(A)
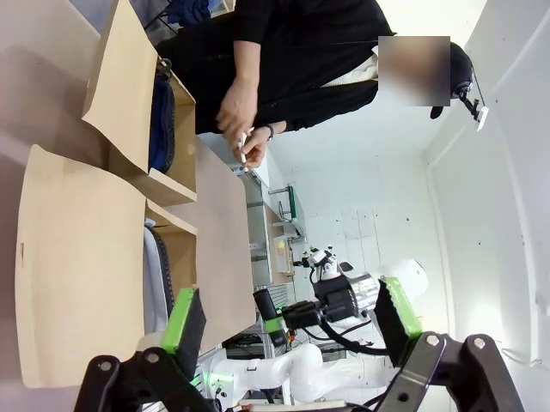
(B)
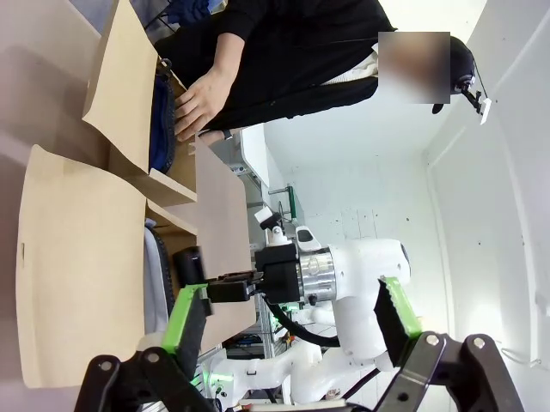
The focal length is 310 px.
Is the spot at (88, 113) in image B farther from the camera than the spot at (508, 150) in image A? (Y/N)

N

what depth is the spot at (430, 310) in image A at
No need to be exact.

roughly 2.9 m

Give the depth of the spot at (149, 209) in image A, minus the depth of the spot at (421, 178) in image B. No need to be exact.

-2.9 m

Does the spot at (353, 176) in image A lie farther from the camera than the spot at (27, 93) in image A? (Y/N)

Y

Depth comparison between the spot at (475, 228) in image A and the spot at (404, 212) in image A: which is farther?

the spot at (404, 212) in image A

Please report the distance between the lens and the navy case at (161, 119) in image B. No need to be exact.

roughly 0.5 m

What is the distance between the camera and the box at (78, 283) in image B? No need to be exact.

roughly 0.3 m

